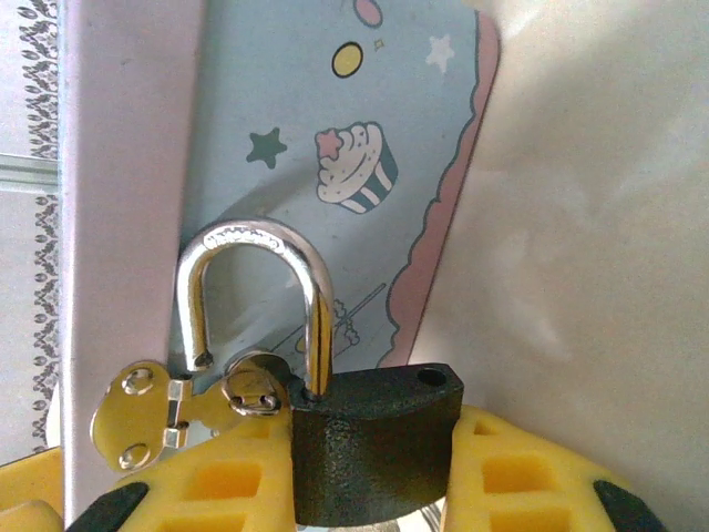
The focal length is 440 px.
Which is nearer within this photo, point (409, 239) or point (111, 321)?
point (111, 321)

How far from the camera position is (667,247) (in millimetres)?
66

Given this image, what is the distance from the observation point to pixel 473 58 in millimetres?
88

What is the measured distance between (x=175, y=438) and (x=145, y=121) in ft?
0.205

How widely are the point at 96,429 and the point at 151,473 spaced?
0.072 ft

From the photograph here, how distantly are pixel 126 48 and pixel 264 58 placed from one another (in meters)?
0.020

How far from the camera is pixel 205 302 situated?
0.084m

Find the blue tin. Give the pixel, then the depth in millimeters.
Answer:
(288, 100), 75 millimeters

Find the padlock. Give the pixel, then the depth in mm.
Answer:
[377,432], 75 mm

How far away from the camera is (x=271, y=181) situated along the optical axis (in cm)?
8.0

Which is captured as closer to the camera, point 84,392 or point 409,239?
point 84,392

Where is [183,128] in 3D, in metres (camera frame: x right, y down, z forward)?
(-0.027, -0.022, 0.068)

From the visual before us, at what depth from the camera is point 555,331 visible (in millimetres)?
81

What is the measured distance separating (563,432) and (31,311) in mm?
729

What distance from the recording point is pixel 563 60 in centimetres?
7.9

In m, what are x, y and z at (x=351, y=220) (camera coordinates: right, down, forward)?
(-0.001, -0.011, 0.092)

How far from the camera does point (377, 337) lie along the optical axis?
0.110 metres

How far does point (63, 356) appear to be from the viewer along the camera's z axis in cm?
7.6
